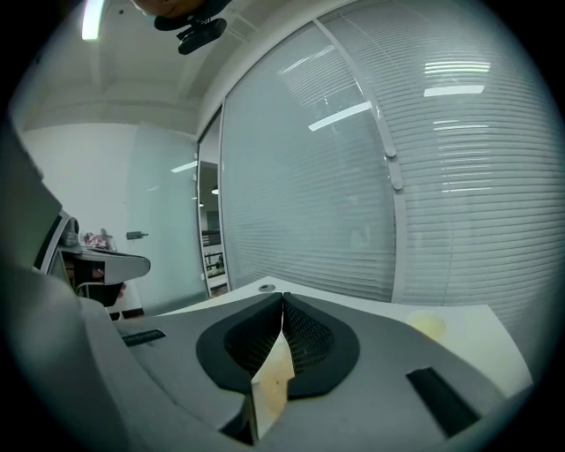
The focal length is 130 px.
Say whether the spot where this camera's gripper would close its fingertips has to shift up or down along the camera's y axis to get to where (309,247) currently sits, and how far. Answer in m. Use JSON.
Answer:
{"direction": "down", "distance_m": 0.036}

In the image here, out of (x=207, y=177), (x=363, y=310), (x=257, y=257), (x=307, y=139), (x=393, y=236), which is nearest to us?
(x=363, y=310)

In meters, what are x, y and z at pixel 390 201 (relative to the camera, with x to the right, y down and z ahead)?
(0.317, -0.070, 0.330)

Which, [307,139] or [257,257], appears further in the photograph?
[257,257]

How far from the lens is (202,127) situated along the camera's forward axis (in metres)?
1.421

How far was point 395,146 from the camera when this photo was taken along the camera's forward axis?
29.5 cm

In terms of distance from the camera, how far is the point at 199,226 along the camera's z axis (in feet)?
5.562

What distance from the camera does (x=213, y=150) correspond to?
189.7 cm

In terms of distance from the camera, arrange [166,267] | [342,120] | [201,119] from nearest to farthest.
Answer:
[342,120] → [166,267] → [201,119]

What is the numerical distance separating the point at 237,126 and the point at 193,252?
159.0 centimetres

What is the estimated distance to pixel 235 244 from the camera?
0.923 meters

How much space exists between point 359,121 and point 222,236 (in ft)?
3.735

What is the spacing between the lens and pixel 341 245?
0.439 m

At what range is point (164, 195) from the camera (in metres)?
1.280

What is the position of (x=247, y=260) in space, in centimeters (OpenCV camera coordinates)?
(-23.0, 22.8, 82.5)

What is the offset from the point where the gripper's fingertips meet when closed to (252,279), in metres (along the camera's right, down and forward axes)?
(-0.194, 0.293, 0.701)

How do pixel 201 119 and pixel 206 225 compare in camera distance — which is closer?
pixel 201 119

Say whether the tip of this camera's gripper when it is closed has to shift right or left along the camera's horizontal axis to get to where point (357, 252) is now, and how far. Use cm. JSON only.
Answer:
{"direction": "right", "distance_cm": 25.0}

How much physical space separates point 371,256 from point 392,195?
198 mm

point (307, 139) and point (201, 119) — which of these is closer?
point (307, 139)

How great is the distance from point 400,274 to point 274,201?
1.867ft

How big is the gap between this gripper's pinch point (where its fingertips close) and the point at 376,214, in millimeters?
397

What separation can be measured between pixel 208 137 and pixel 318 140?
6.361 feet

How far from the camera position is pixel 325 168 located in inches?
18.05

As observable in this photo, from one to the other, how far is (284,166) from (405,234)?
533 mm

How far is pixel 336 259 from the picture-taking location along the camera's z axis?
45.0cm

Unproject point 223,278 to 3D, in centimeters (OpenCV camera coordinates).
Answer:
(-107.0, 95.2, 218.4)
